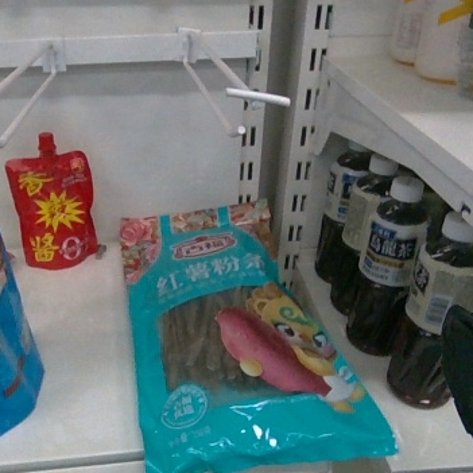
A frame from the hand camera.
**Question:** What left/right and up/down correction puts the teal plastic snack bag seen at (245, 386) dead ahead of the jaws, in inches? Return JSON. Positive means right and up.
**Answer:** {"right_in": 2.4, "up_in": -11.2}

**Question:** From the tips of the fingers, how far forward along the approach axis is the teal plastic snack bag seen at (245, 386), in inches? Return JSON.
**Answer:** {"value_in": 9.8}

